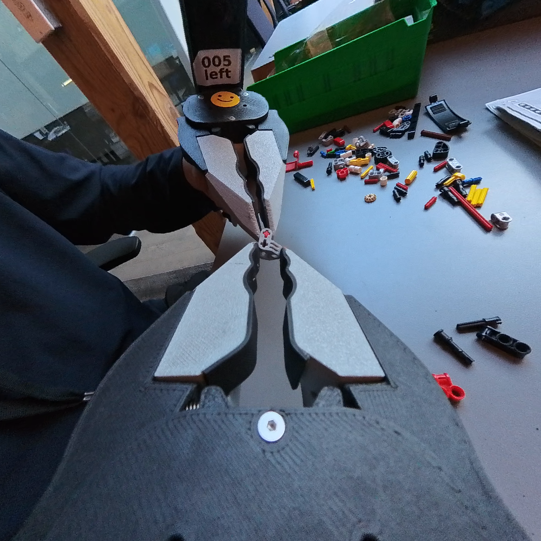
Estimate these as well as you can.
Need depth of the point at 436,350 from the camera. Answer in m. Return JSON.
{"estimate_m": 0.16}
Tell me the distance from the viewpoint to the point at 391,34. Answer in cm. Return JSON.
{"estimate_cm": 31}
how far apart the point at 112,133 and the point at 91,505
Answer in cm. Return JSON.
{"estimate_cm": 420}
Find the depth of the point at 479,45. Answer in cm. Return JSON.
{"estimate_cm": 40}
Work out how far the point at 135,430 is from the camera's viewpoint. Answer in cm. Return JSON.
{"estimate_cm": 5}
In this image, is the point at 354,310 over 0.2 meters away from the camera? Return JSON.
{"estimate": false}
